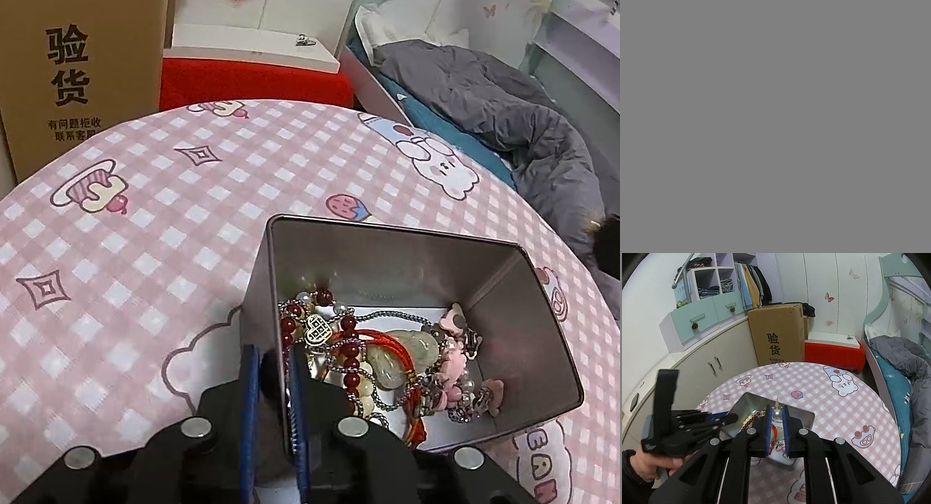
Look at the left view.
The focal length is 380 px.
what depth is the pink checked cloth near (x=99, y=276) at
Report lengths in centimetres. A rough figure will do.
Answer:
17 centimetres
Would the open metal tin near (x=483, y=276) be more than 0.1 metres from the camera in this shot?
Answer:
yes
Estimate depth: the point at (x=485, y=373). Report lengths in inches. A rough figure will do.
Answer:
8 inches
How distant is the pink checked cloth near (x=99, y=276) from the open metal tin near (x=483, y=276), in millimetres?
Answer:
212 millimetres
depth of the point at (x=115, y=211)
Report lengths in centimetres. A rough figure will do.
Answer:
20 centimetres
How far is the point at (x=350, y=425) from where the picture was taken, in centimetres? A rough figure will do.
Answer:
8 centimetres
